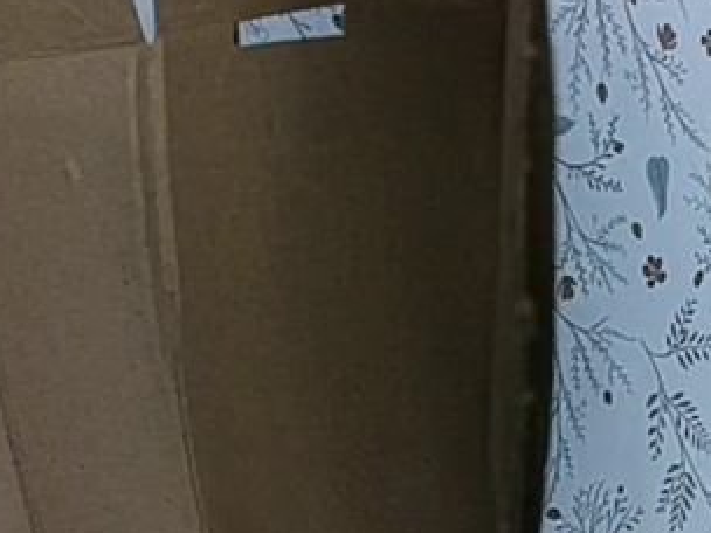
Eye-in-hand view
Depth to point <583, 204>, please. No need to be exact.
35 cm.

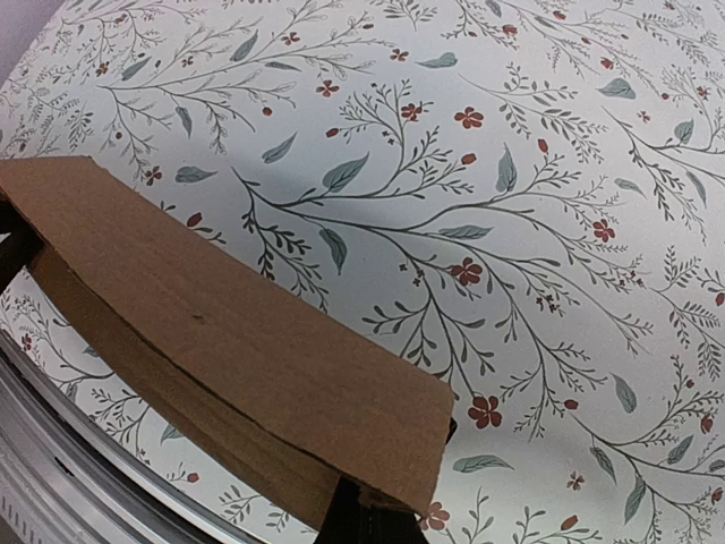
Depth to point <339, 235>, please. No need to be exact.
21 cm.

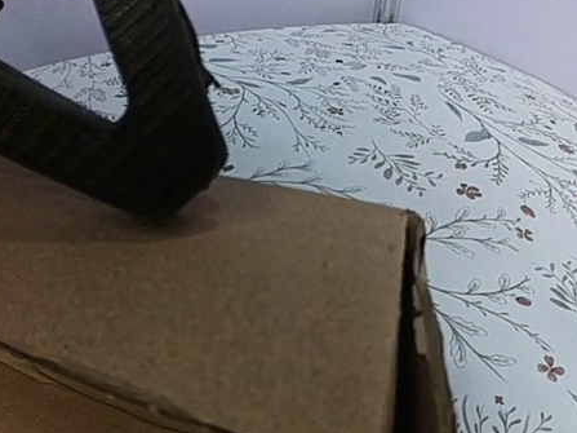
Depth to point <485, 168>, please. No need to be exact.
28 cm.

